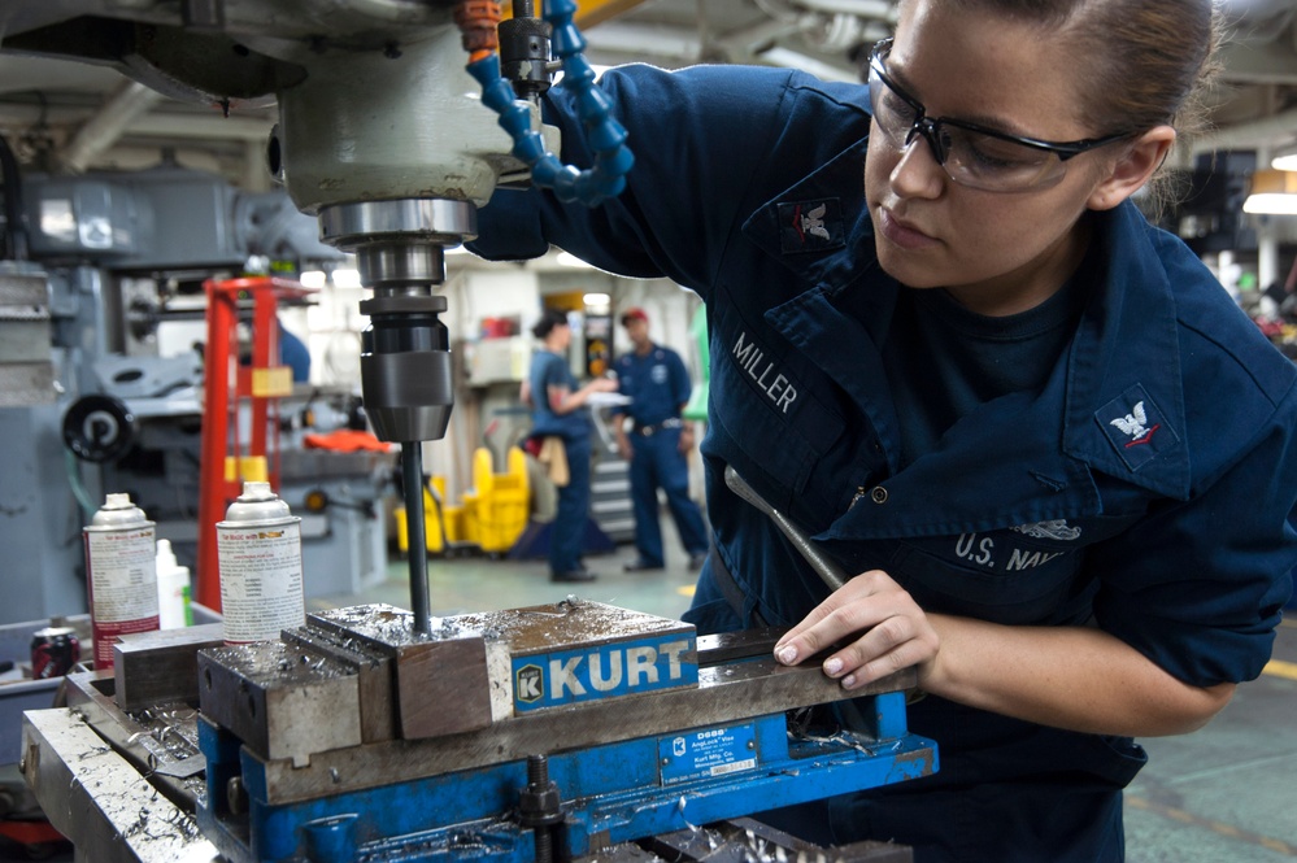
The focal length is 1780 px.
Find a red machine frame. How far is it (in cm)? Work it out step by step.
Location: (229, 401)
Edge pixels: (208, 606), (257, 277)
Size in the image = √((257 - 208)² + (606 - 277)²) = 333 px
Physical size ≈ 88.7 cm
Distance = focal length × physical size / size in the image = 1780 × 88.7 / 333 = 474.1 cm
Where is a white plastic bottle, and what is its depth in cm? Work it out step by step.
Location: (172, 589)
Edge pixels: (165, 540), (177, 627)
Size in the image = √((177 - 165)² + (627 - 540)²) = 88 px
Physical size ≈ 11.4 cm
Distance = focal length × physical size / size in the image = 1780 × 11.4 / 88 = 230.6 cm
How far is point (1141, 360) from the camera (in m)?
1.706
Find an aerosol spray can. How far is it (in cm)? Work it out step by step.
Location: (120, 575)
Edge pixels: (109, 668), (122, 495)
Size in the image = √((122 - 109)² + (668 - 495)²) = 173 px
Physical size ≈ 20.2 cm
Distance = focal length × physical size / size in the image = 1780 × 20.2 / 173 = 207.8 cm
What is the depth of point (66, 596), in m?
4.982
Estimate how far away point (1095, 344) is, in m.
1.709
